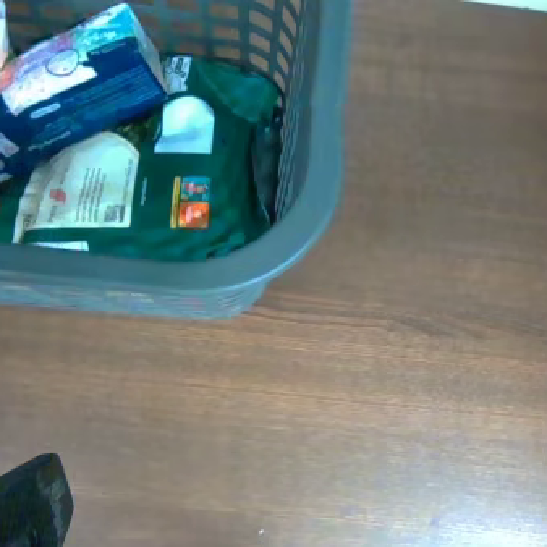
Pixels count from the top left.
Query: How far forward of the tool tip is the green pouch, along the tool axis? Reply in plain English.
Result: Looking down the gripper's axis, the fingertips are behind the green pouch by 0.328 m.
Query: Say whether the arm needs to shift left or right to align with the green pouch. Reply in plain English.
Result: Relative to the end effector, the green pouch falls on the left.
